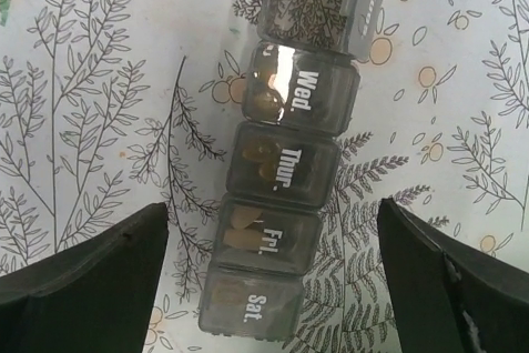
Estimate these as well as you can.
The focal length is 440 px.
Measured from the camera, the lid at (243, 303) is 16.9 cm away.
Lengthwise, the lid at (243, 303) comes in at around 4.0 cm.
